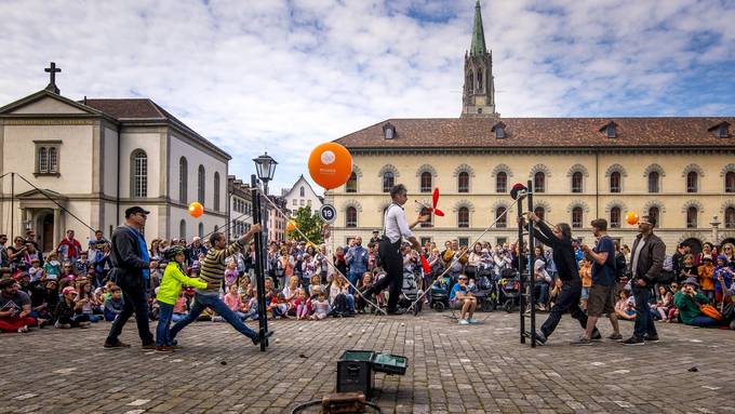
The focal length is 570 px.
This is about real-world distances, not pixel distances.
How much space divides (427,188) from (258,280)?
4349cm

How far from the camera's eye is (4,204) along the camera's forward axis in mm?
42531

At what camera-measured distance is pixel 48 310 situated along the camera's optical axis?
514 inches

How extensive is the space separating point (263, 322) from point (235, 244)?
1.26m

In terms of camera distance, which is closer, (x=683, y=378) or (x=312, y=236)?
(x=683, y=378)

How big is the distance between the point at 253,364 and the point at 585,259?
1200 cm

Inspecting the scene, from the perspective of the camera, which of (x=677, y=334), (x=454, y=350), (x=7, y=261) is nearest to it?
(x=454, y=350)

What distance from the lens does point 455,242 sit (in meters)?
19.7

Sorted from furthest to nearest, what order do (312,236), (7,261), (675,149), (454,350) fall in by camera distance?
(312,236)
(675,149)
(7,261)
(454,350)

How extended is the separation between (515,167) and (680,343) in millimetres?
42402

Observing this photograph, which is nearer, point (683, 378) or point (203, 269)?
point (683, 378)

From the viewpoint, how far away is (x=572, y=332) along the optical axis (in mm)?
11250

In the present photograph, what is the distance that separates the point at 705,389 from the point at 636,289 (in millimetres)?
3832

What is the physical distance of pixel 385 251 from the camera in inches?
375

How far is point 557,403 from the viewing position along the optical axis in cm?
553

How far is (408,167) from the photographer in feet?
169

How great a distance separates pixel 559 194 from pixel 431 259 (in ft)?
119

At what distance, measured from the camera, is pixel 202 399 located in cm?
568

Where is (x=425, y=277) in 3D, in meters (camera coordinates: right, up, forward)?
(1.76, -2.14, 17.23)

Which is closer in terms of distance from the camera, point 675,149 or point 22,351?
point 22,351

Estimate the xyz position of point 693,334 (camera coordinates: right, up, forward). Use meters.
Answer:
(6.43, -2.52, 11.17)

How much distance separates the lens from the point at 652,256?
9648mm

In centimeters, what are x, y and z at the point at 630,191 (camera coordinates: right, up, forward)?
(2361, 136, 5078)
